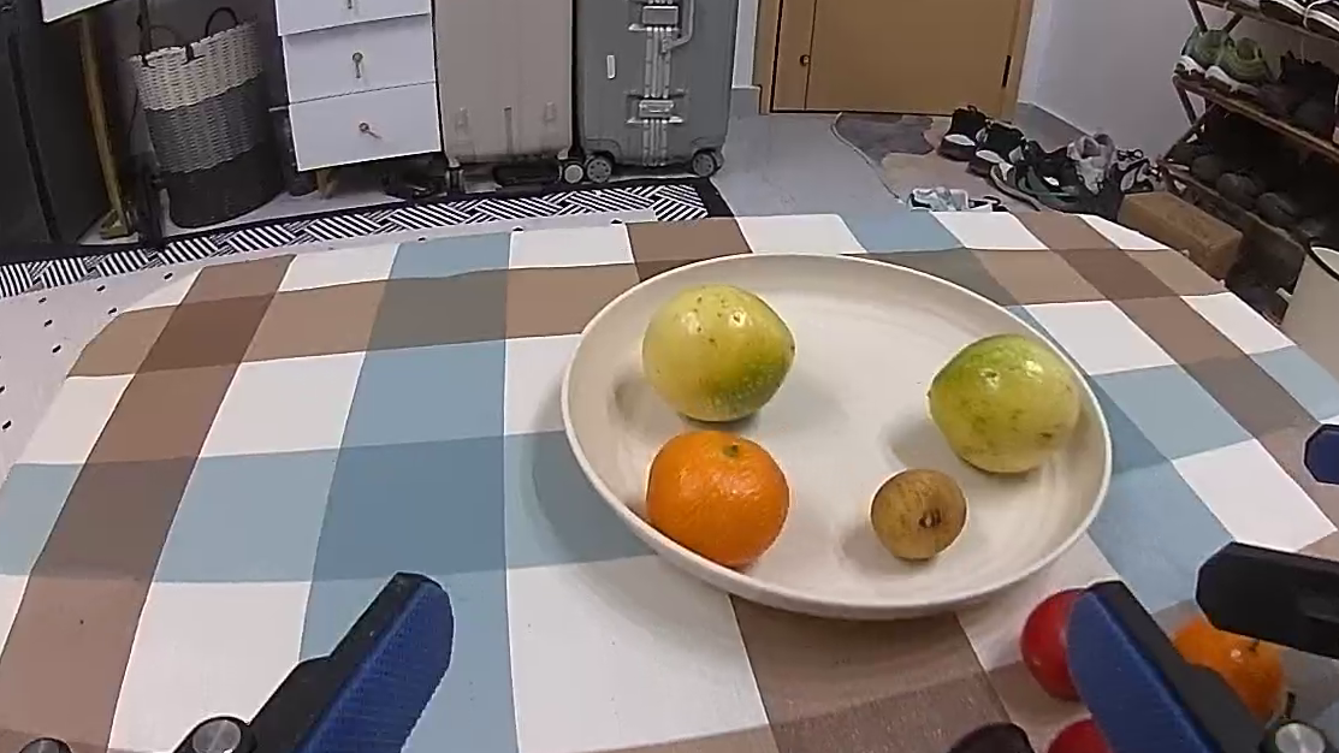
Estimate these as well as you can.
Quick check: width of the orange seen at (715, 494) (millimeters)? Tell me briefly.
The width of the orange seen at (715, 494) is 41 millimeters.

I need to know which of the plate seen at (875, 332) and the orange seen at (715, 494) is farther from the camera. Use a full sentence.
As for the plate seen at (875, 332) and the orange seen at (715, 494), the farther away is the plate.

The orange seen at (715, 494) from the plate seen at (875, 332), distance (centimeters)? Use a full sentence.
The distance from the orange seen at (715, 494) to the plate seen at (875, 332) is 15.2 centimeters.

